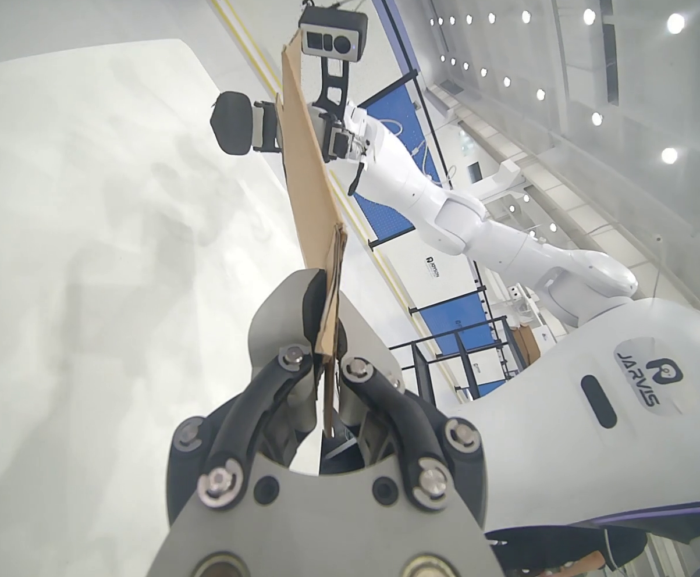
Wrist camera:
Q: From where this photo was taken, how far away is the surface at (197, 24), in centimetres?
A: 171.6 centimetres
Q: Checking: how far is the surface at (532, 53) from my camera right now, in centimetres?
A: 417.8 centimetres
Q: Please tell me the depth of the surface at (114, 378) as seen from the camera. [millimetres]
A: 214 millimetres
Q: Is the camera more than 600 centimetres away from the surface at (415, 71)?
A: no
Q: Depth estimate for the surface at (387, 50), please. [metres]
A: 2.326 metres
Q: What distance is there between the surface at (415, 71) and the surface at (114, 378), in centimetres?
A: 298.9 centimetres
